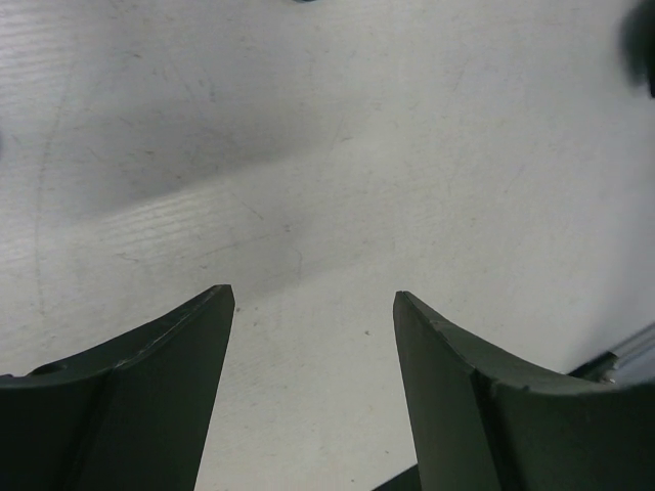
Between the spot at pixel x=334, y=343 and the spot at pixel x=641, y=310, the one closer to the camera is the spot at pixel x=334, y=343.
Between the spot at pixel x=411, y=270 and the spot at pixel x=319, y=178, the one closer to the camera is the spot at pixel x=319, y=178.
Between the spot at pixel x=356, y=24 and the spot at pixel x=96, y=380, the one closer to the camera is the spot at pixel x=96, y=380.
The scene depth at the spot at pixel x=606, y=294 is 45.4 centimeters.
Going straight from the spot at pixel x=411, y=270 to the spot at pixel x=641, y=310 covers 42.7 centimeters.
